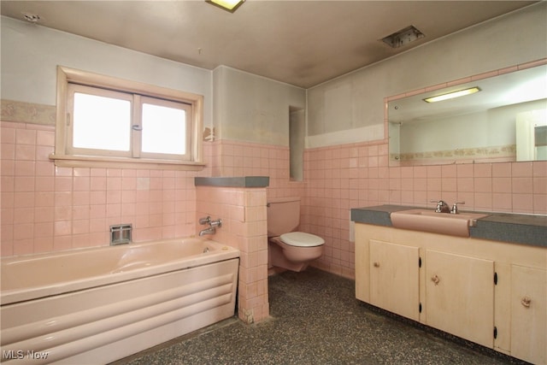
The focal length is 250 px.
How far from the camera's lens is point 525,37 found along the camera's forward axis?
1.70 m

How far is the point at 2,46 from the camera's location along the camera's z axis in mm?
1780

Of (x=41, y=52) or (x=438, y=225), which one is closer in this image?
(x=438, y=225)

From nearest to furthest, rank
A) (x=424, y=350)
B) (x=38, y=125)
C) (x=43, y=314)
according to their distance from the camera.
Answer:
(x=43, y=314), (x=424, y=350), (x=38, y=125)

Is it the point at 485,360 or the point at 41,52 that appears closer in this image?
the point at 485,360

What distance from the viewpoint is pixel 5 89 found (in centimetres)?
178

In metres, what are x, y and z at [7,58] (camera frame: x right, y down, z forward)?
(-1.90, -0.88, 1.79)

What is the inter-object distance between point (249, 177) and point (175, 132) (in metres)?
1.26

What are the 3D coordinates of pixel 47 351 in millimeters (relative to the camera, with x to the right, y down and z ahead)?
(-1157, 866, 1285)

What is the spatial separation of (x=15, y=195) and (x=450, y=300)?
120 inches

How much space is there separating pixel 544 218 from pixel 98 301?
8.90 ft

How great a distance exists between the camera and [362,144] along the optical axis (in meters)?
2.62

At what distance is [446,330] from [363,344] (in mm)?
525

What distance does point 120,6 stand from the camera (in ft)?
5.54

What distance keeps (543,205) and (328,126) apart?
192 cm

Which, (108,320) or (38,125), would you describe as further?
(38,125)

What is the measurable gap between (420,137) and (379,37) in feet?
3.07

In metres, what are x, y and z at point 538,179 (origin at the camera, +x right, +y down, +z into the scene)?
(1.76, -0.02, 1.66)

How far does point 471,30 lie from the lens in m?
1.91

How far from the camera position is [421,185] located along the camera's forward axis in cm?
220

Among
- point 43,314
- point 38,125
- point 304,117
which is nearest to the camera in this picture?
point 43,314

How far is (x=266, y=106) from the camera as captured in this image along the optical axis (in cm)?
289

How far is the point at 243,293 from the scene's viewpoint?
6.21 feet
